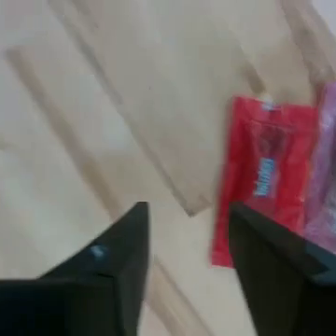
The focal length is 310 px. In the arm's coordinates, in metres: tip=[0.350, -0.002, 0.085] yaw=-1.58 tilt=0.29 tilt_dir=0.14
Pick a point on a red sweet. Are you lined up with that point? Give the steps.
Red sweet: pixel (267, 182)
Going straight down, the gripper lands at: (190, 184)
Offset right in the image ≈ 0.050 m
Offset up in the image ≈ 0.001 m
Image right, in the arm's axes = (cos(yaw), sin(yaw)) = (cos(-1.58), sin(-1.58)) = (-0.009, -1.000)
Image up, in the arm's axes = (-sin(yaw), cos(yaw)) = (1.000, -0.009)
Move = offset right * image right + offset up * image up = 0.050 * (-0.009, -1.000) + 0.001 * (1.000, -0.009) = (0.001, -0.050) m
Target = tip + move = (0.350, -0.002) + (0.001, -0.050) = (0.351, -0.052) m
Length of the move = sqrt(0.001^2 + (-0.050)^2) = 0.050 m
Lined up (within 0.02 m)? 0.050 >= 0.02, so no
